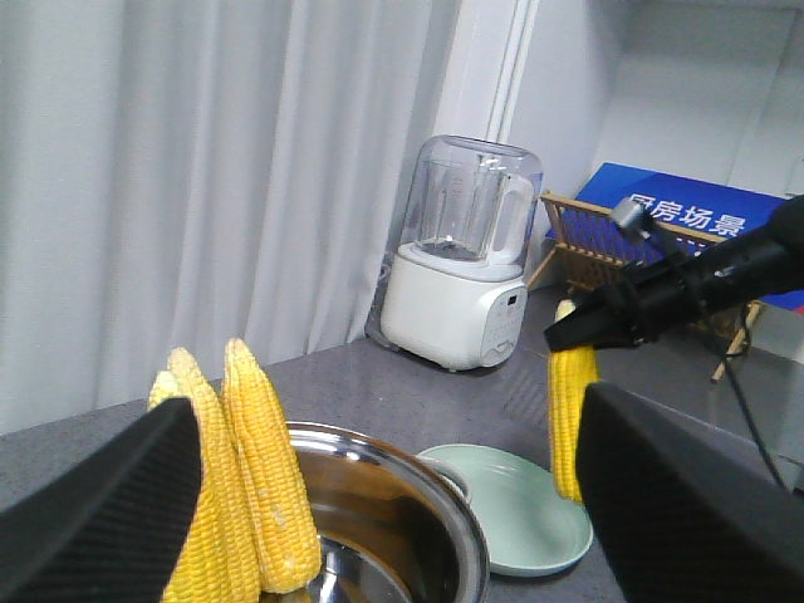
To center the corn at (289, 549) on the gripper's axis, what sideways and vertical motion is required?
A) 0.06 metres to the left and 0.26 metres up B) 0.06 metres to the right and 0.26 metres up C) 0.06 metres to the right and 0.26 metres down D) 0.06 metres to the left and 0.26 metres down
D

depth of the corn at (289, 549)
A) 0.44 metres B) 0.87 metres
A

